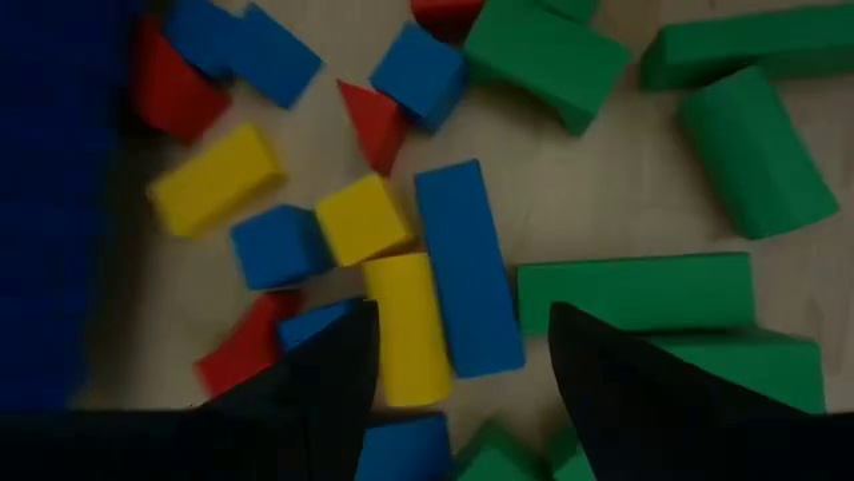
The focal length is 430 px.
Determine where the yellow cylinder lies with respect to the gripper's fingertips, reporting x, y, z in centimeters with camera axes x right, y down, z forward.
(-2.0, 1.4, 6.4)

